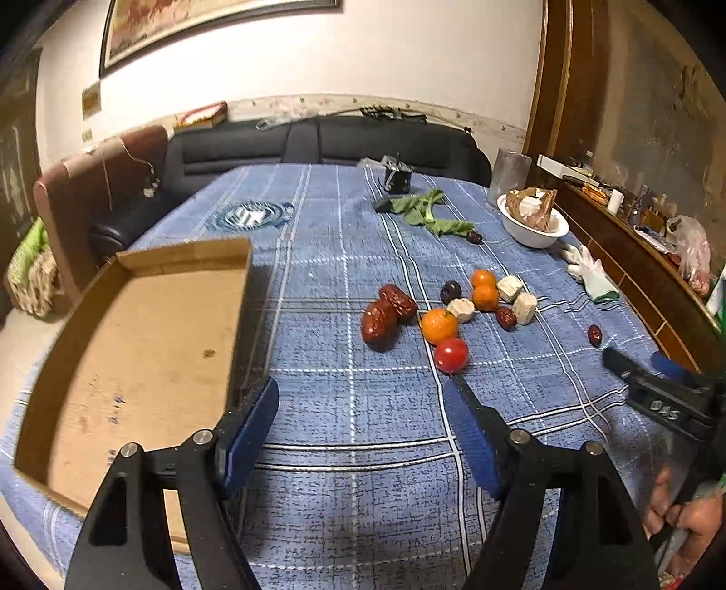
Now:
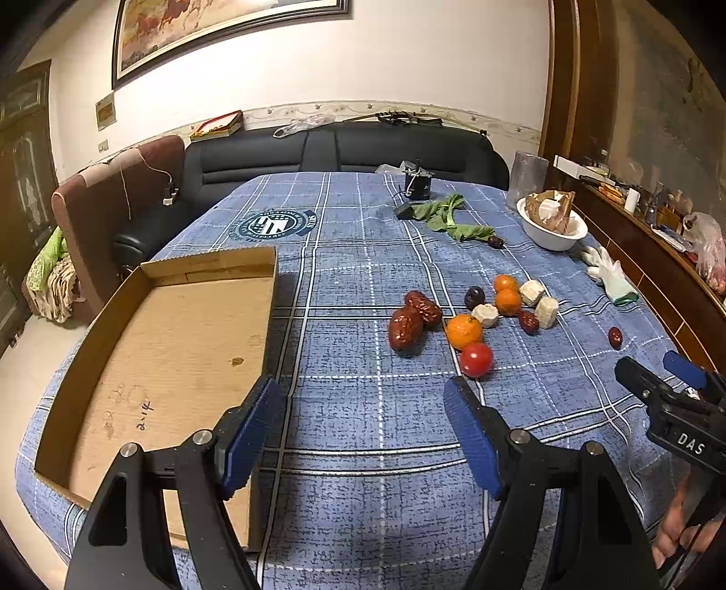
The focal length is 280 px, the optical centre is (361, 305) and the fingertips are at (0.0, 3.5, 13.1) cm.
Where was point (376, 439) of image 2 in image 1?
[347, 434]
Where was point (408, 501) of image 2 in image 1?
[380, 498]
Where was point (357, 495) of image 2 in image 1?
[328, 492]
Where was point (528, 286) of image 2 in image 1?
[506, 282]
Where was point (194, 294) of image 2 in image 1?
[169, 286]
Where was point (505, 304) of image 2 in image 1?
[482, 299]
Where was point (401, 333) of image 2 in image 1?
[374, 327]
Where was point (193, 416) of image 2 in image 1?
[166, 410]
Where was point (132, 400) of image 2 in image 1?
[106, 393]
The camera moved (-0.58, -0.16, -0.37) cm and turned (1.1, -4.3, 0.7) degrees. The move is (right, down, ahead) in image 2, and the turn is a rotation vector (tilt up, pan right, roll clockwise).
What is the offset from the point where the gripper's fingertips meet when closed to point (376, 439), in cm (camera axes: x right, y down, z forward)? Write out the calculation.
In image 1: (347, 434)
Lens distortion: small
With the camera's turn undone = (347, 434) rotated by (-1.1, 4.3, -0.7) degrees = (370, 441)
Disparity in x = 370 - 376 = -6 px, too small to triangulate
Depth ≈ 18.4 cm
Right of the camera ≈ 1.1 cm
Down from the camera ≈ 9.6 cm
Offset = (right, down, depth) - fingertips = (1.1, 9.6, 18.4) - (0.0, 3.5, 13.1) = (1.1, 6.1, 5.3) cm
Between the fingers? no
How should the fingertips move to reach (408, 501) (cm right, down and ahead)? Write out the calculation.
In image 1: (380, 498)
Lens distortion: too large to triangulate
Depth ≈ 14.6 cm
Right of the camera ≈ 3.0 cm
Down from the camera ≈ 12.7 cm
Offset = (right, down, depth) - fingertips = (3.0, 12.7, 14.6) - (0.0, 3.5, 13.1) = (3.0, 9.2, 1.5) cm
Between the fingers? no
